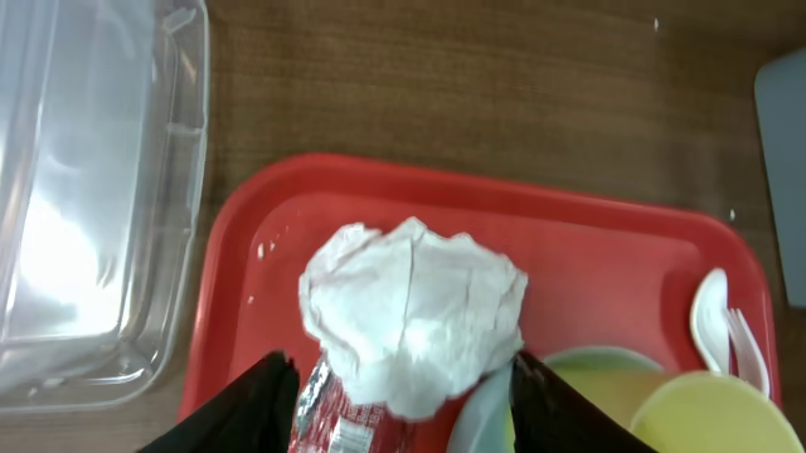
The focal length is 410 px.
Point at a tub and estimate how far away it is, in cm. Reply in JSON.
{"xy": [76, 227], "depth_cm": 17.0}
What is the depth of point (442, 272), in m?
0.172
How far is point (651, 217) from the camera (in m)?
0.229
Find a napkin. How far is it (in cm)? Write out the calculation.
Pixel: (409, 313)
Endpoints: (358, 224), (471, 386)
Apparent size = √((471 - 358)² + (386 - 224)²) = 198 px
Actual size ≈ 8.3 cm
Depth = focal length × actual size / apparent size = 410 × 8.3 / 198 = 17.2 cm
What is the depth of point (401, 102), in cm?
22.1
